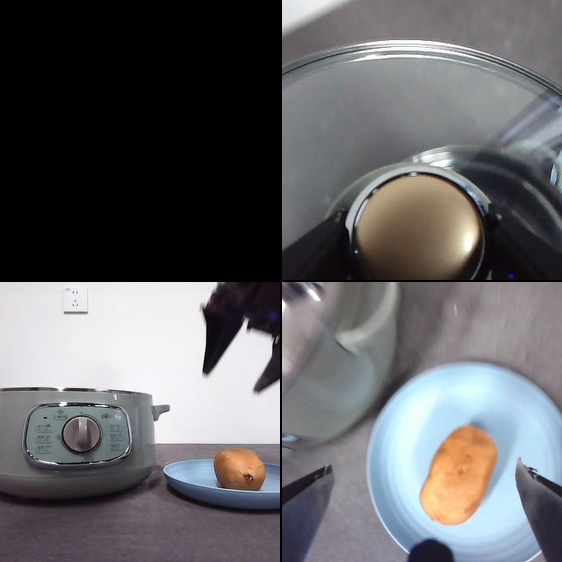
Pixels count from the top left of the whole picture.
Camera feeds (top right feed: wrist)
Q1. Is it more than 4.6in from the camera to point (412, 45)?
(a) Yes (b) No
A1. (a) Yes

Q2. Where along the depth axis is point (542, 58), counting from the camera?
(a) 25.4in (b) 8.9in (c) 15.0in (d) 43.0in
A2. (a) 25.4in

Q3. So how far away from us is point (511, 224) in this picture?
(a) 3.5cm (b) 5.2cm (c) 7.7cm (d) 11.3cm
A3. (d) 11.3cm

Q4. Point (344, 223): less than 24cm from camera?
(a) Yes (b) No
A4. (a) Yes

